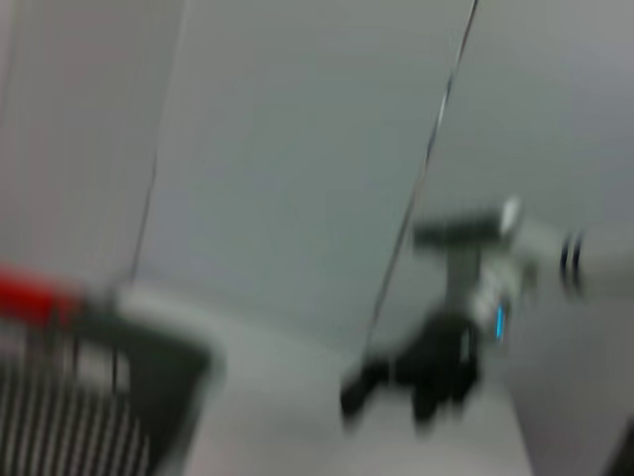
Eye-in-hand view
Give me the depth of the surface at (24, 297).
499mm
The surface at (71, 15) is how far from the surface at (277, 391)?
514mm
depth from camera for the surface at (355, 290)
899mm
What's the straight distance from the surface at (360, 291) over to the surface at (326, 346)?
103mm
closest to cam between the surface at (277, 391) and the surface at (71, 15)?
the surface at (71, 15)
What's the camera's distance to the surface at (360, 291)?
897mm
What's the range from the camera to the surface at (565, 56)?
789mm
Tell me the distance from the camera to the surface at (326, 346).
923mm
